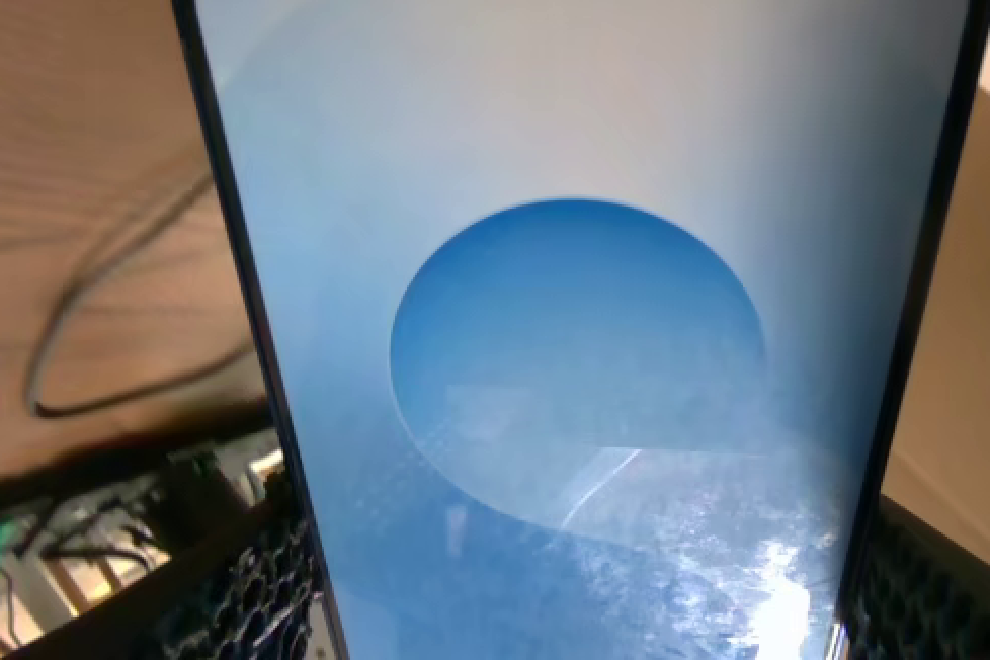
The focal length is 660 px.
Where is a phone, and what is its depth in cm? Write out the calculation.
Position in the image: (584, 144)
Endpoints: (245, 295), (924, 295)
Span in the image = 924 - 245 = 679 px
True span ≈ 7.7 cm
Depth = focal length · true span / span in the image = 660 · 7.7 / 679 = 7.5 cm
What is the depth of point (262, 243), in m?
0.07
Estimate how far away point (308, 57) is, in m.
0.07
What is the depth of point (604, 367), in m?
0.08
